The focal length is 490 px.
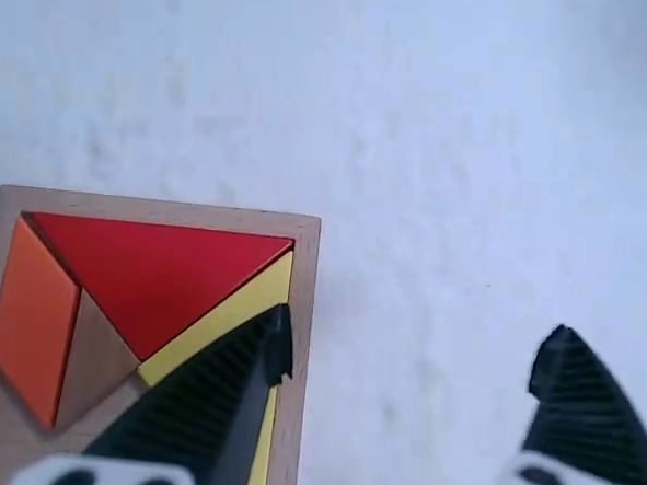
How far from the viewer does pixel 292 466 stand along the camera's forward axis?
165mm

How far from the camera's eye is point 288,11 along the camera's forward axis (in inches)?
8.56

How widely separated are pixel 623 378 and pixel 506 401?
0.155 feet

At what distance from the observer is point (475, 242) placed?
0.646ft

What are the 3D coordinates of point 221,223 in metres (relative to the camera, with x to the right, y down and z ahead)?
(-0.038, -0.007, 0.184)

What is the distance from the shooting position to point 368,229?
0.20 m

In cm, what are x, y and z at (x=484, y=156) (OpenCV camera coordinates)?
(6.7, -3.6, 20.7)

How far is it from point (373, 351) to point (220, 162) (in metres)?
0.10

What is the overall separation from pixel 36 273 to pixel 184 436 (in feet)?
0.41

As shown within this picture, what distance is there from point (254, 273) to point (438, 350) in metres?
0.07

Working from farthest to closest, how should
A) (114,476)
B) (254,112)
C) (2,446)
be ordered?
(254,112) > (2,446) > (114,476)

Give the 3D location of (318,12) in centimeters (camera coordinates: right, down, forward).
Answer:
(-0.2, -10.1, 21.8)

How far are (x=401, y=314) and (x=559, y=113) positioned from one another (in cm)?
11.3

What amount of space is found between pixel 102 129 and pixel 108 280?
0.208 feet

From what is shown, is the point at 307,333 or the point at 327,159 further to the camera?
the point at 327,159

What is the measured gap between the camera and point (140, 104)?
201 mm

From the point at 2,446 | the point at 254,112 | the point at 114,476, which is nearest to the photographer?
the point at 114,476

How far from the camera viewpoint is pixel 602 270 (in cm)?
19.7

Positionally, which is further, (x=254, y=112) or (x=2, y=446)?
(x=254, y=112)

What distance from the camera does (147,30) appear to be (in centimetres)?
21.0

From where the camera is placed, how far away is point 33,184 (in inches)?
7.49

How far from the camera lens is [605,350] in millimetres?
189

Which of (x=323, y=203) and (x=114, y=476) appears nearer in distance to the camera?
(x=114, y=476)
